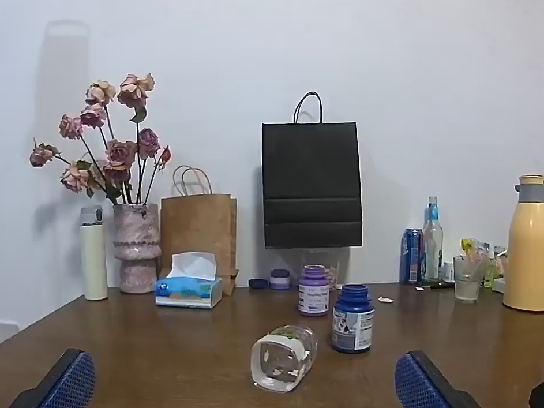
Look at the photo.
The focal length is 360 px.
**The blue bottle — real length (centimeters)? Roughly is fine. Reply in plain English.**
11 centimeters, roughly.

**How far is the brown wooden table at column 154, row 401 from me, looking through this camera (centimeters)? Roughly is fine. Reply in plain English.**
Depth: 37 centimeters.

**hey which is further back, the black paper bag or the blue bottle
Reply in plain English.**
Probably the black paper bag.

